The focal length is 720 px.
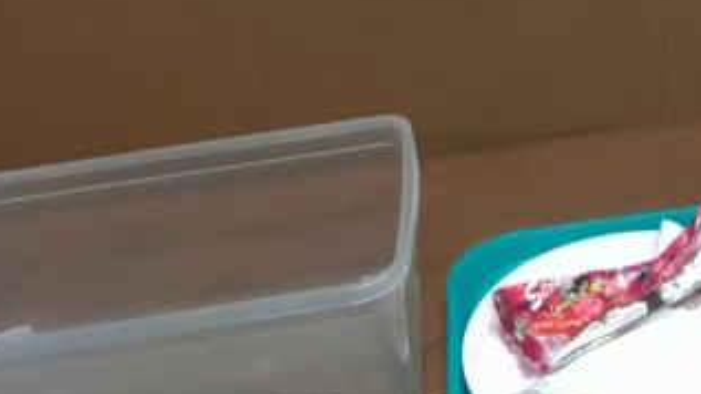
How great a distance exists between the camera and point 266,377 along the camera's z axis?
11.66 inches

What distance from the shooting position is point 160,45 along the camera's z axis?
2.043 ft

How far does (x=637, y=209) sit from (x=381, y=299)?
27.3 centimetres

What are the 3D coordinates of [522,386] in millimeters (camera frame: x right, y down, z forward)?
(80, 89, 325)

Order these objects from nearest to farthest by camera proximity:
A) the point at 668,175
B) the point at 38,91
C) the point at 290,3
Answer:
1. the point at 668,175
2. the point at 290,3
3. the point at 38,91

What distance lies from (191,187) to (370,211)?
0.11m

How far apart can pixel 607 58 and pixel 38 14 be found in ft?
1.49

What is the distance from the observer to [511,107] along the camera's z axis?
0.60 m

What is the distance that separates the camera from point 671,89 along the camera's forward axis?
56.9 centimetres

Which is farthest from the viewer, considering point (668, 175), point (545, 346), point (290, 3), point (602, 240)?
point (290, 3)

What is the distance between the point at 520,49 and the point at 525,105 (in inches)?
1.86

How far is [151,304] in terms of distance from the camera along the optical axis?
0.49 meters

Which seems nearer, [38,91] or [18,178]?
[18,178]

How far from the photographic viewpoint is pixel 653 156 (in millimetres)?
536

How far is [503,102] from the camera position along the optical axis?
59.5 centimetres

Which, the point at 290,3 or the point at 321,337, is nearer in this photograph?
the point at 321,337

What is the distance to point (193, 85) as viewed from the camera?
634 mm

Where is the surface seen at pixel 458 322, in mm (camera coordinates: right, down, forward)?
(59, 68, 388)

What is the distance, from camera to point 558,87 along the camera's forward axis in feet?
1.91

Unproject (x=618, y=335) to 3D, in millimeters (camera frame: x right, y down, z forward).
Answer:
(129, 67, 328)

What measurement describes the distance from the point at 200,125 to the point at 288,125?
0.08m

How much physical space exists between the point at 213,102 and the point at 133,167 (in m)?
0.20

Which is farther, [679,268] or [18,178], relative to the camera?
[18,178]
